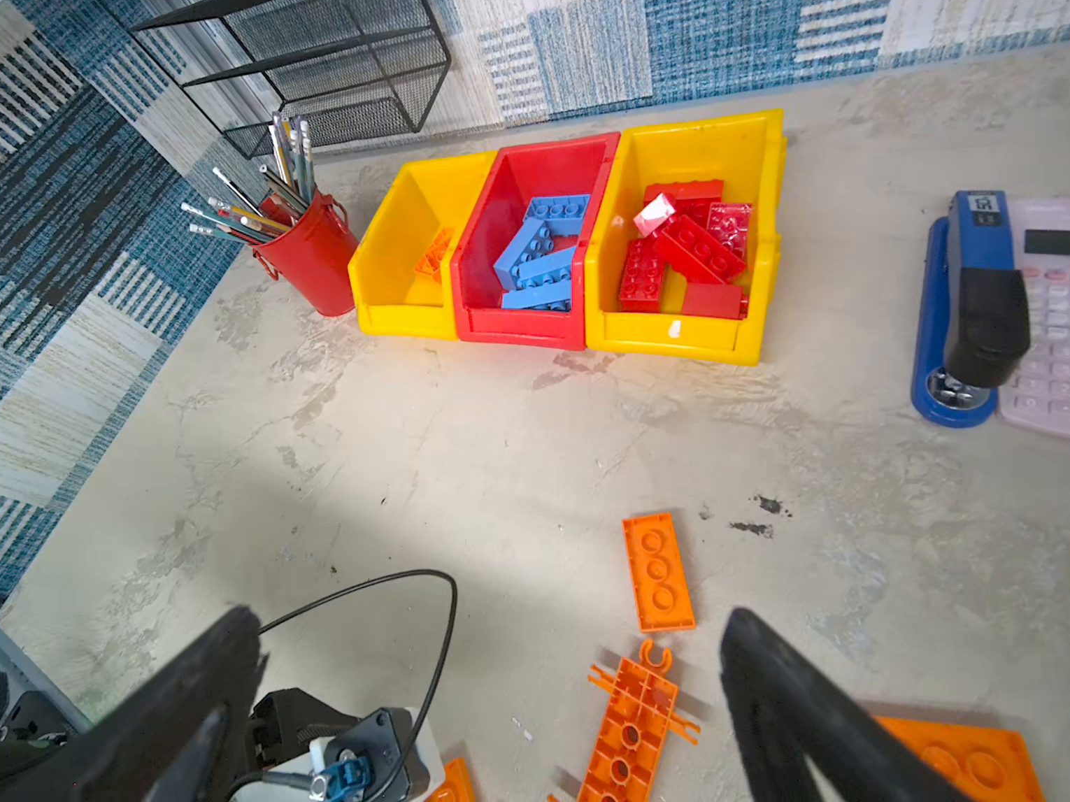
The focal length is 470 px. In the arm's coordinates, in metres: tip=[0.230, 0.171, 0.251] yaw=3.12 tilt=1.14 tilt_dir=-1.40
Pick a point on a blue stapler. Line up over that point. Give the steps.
Blue stapler: pixel (966, 311)
Going straight down, the gripper lands at: (636, 707)
Gap right in the image ≈ 0.212 m
Gap up in the image ≈ 0.163 m
Image right, in the arm's axes = (cos(yaw), sin(yaw)) = (cos(3.12), sin(3.12)) = (-1.000, 0.022)
Image up, in the arm's axes = (-sin(yaw), cos(yaw)) = (-0.022, -1.000)
Move = gap right * image right + gap up * image up = 0.212 * (-1.000, 0.022) + 0.163 * (-0.022, -1.000) = (-0.216, -0.158) m
Goal = tip + move = (0.230, 0.171) + (-0.216, -0.158) = (0.014, 0.013) m
Length of the move = sqrt((-0.216)^2 + (-0.158)^2) = 0.268 m
Lined up before moving (within 0.02 m)? 0.268 >= 0.02, so no
